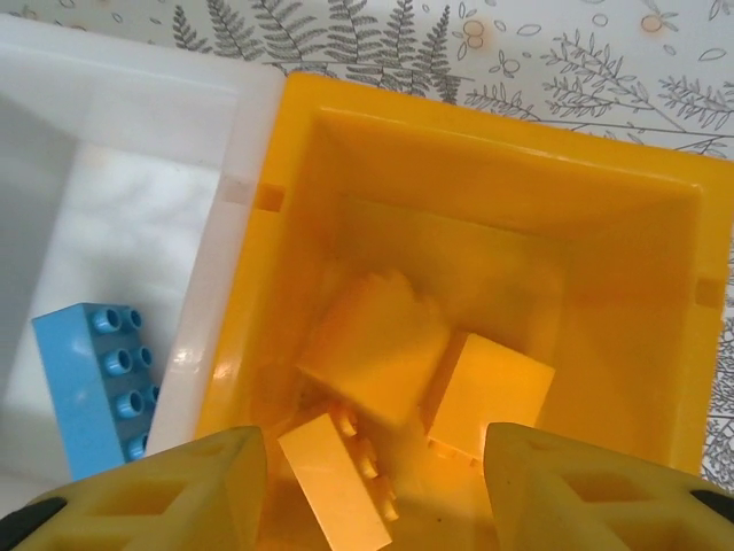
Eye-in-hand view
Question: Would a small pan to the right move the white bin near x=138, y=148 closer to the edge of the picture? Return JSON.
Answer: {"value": "yes"}

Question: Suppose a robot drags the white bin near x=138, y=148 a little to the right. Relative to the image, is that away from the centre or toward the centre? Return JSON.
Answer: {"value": "toward the centre"}

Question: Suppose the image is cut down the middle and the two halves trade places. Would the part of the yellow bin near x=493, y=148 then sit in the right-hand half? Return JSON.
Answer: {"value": "no"}

